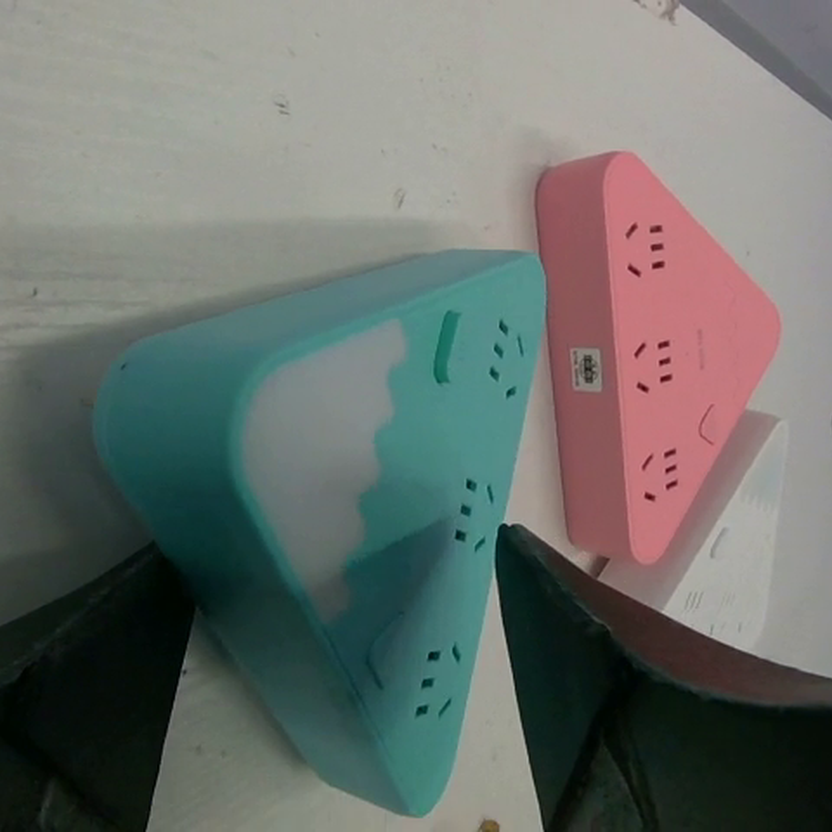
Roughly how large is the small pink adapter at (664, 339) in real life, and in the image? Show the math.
True size ≈ 13.0 cm
Endpoints: (648, 170), (681, 517)
Size in pixels = √((681 − 648)² + (517 − 170)²) = 349 px
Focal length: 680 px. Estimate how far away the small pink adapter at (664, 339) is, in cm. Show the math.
Distance from the camera = focal length × true size ÷ size in pixels = 680 × 13.0 ÷ 349 = 25.3 cm
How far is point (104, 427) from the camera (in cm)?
10.8
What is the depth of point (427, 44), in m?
0.200
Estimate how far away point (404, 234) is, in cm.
19.6
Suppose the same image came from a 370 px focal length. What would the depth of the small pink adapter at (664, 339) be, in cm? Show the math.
Distance from the camera = focal length × true size ÷ size in pixels = 370 × 13.0 ÷ 349 = 13.8 cm
